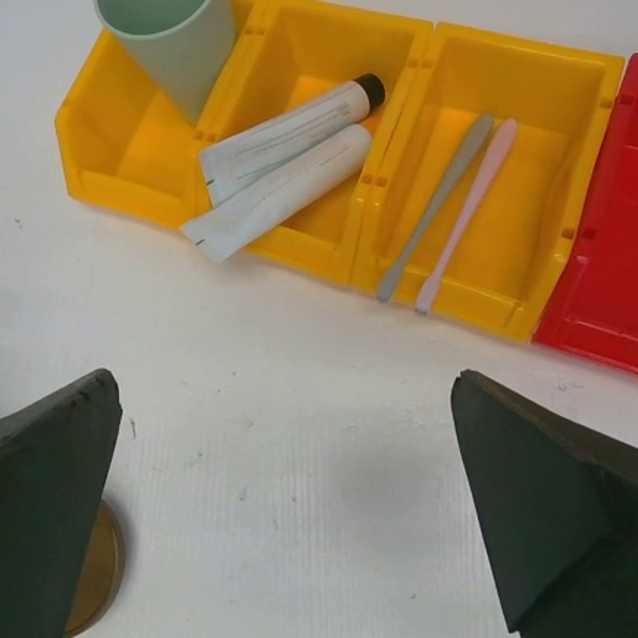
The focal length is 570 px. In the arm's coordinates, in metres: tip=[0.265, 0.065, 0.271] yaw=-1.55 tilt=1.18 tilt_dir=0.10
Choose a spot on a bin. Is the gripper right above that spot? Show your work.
Bin: at (99, 150)
Where the gripper would land: (361, 449)
Gap right in the picture ≈ -0.198 m
Gap up in the picture ≈ 0.230 m
Picture right, in the arm's axes = (cos(yaw), sin(yaw)) = (cos(-1.55), sin(-1.55)) = (0.021, -1.000)
Picture up, in the arm's axes = (-sin(yaw), cos(yaw)) = (1.000, 0.021)
Move = gap right × picture right + gap up × picture up = -0.198 × (0.021, -1.000) + 0.230 × (1.000, 0.021) = (0.226, 0.203) m
New position = tip + move = (0.265, 0.065) + (0.226, 0.203) = (0.491, 0.268) m
Distance to move = √(0.226² + 0.203²) = 0.304 m
Lined up (within 0.02 m)? 0.304 ≥ 0.02, so no
